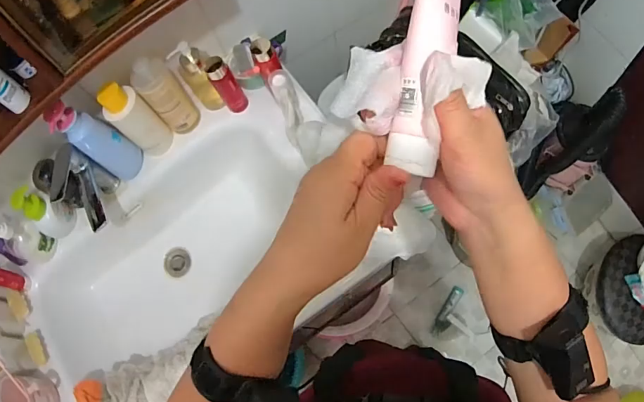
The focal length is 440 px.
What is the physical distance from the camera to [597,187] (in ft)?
3.671

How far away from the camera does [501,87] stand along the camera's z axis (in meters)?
0.655

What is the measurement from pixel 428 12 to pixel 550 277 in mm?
205

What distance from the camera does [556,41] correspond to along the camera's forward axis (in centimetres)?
88.1

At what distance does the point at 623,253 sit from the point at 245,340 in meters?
1.157

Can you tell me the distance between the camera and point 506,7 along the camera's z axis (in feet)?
2.564

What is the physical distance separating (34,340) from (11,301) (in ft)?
0.345

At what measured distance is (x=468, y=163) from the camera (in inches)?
10.10

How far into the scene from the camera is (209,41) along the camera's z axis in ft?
2.501

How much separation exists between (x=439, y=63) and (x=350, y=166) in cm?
8.5

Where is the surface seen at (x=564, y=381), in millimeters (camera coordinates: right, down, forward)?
(173, 131, 258)

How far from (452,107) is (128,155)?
0.668 meters

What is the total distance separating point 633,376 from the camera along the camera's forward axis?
1.121 metres

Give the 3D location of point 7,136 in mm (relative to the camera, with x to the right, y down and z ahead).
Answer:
(-451, -92, 493)

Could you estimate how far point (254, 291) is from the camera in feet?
0.957

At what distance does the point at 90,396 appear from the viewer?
657mm

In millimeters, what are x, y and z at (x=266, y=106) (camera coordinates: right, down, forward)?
(-106, -177, 800)
